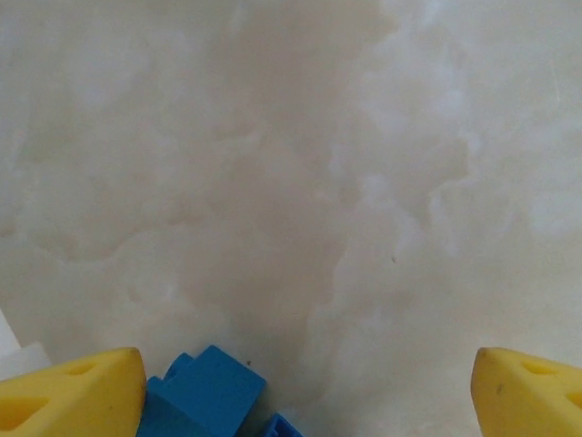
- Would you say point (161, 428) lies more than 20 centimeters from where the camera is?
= No.
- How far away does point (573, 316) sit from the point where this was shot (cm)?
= 10.4
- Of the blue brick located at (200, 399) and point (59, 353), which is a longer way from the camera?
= point (59, 353)
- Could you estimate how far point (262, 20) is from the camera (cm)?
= 11.7
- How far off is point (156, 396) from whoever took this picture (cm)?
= 9.7
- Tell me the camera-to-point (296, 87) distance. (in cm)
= 11.6
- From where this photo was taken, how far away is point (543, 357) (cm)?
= 10.6
